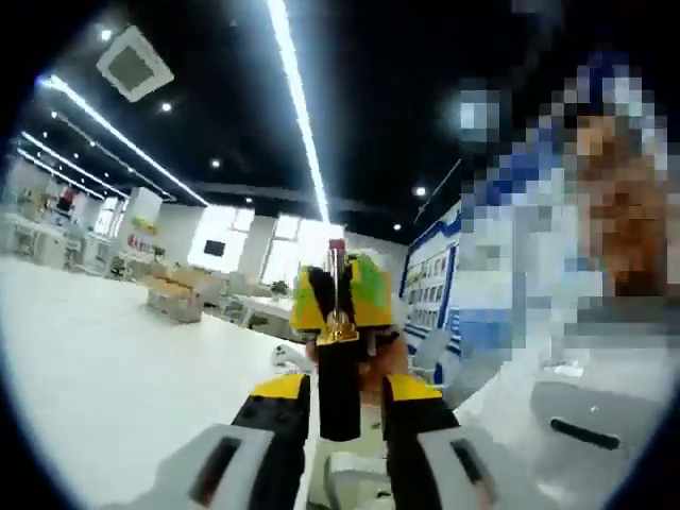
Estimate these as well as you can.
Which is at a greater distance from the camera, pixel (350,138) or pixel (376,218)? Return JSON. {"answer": "pixel (376,218)"}
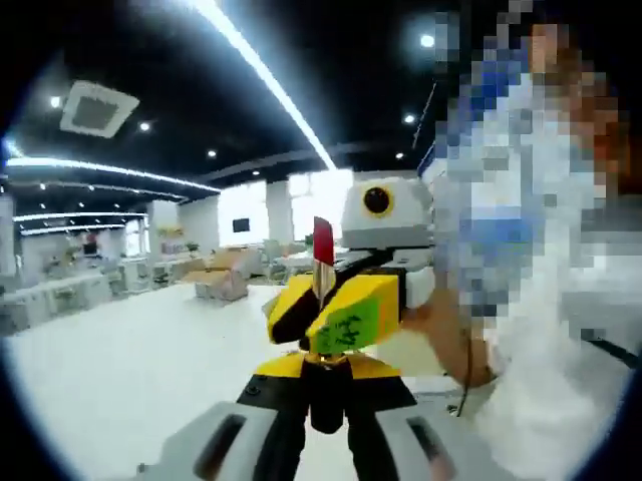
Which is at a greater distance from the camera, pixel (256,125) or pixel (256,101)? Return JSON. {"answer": "pixel (256,125)"}
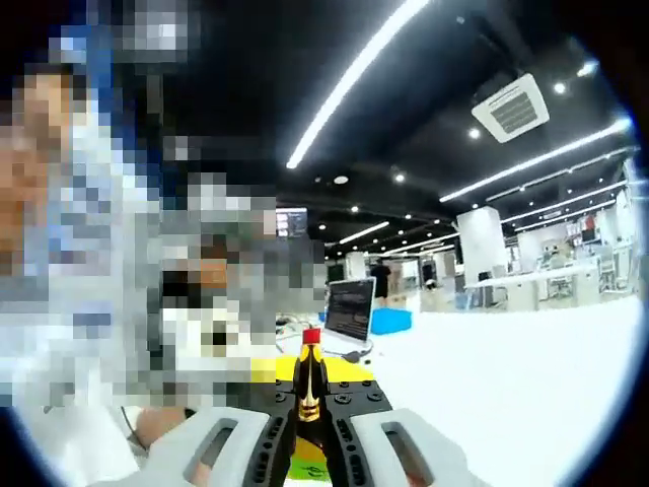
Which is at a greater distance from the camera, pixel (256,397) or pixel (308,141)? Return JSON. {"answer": "pixel (308,141)"}
